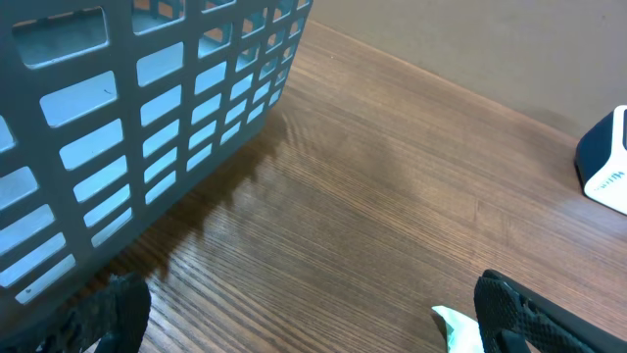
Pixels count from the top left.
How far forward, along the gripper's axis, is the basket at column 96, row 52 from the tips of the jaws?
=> 43 mm.
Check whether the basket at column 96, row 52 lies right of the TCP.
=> No.
